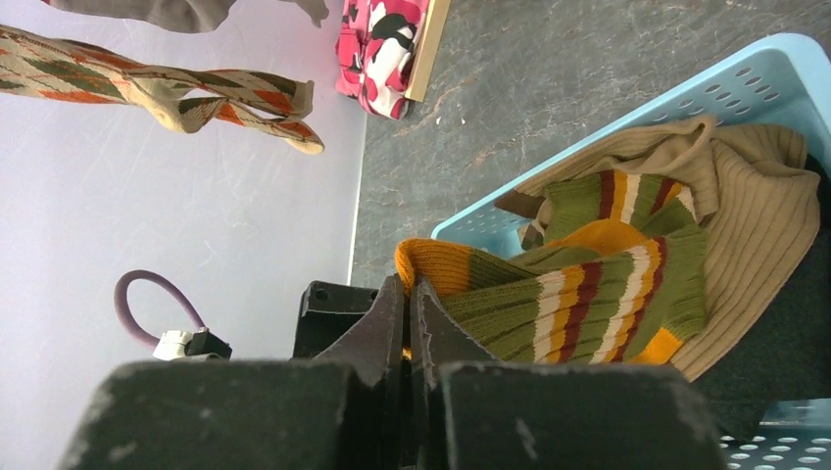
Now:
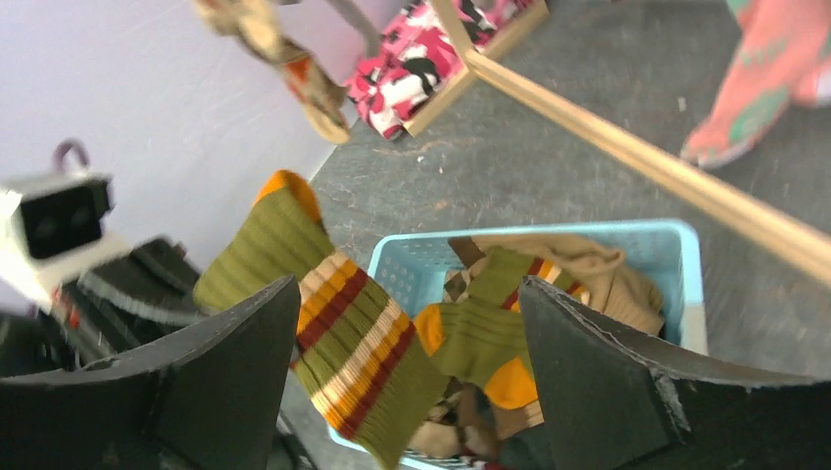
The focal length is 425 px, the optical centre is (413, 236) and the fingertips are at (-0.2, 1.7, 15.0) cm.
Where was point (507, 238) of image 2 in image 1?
[554, 171]
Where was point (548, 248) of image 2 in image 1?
[610, 158]
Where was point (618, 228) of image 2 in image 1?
[690, 88]
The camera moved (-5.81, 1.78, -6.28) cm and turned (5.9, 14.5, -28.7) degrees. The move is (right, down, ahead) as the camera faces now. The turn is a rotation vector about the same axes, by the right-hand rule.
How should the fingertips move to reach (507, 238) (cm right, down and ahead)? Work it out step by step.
In image 1: (554, 171)
Lens distortion: small
Without the rotation = (554, 171) rotated by (-5.9, -14.5, 28.7) degrees = (448, 262)
Disparity in x = 448 - 507 = -59 px
Pixels from centre = 448 - 413 = 35 px
Depth = (focal length * move right - pixels from centre * move ahead) / disparity = (425 * (-5.81) - 35 * (-6.28)) / (-59) = (-2469.25 - (-219.8)) / (-59) = -2249.45 / (-59) = 38.1 cm
Right of the camera = (x - centre x) * depth / focal length = (507 - 413) * 38.1 / 425 = 8.4 cm
Down from the camera = (y - centre y) * depth / focal length = (238 - 236) * 38.1 / 425 = 0.2 cm
Offset = (right, down, depth) - fingertips = (8.4, 0.2, 38.1) - (-0.2, 1.7, 15.0) = (8.6, -1.5, 23.1) cm
If I closed now, would that point be between the fingertips? no
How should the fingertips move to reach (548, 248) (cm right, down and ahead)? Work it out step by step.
In image 1: (610, 158)
Lens distortion: small
Without the rotation = (610, 158) rotated by (-5.9, -14.5, 28.7) degrees = (496, 275)
Disparity in x = 496 - 548 = -52 px
Pixels from centre = 496 - 413 = 83 px
Depth = (focal length * move right - pixels from centre * move ahead) / disparity = (425 * (-5.81) - 83 * (-6.28)) / (-52) = (-2469.25 - (-521.24)) / (-52) = -1948.01 / (-52) = 37.5 cm
Right of the camera = (x - centre x) * depth / focal length = (548 - 413) * 37.5 / 425 = 11.9 cm
Down from the camera = (y - centre y) * depth / focal length = (248 - 236) * 37.5 / 425 = 1.1 cm
Offset = (right, down, depth) - fingertips = (11.9, 1.1, 37.5) - (-0.2, 1.7, 15.0) = (12.1, -0.6, 22.5) cm
If I closed now, would that point be between the fingertips? no
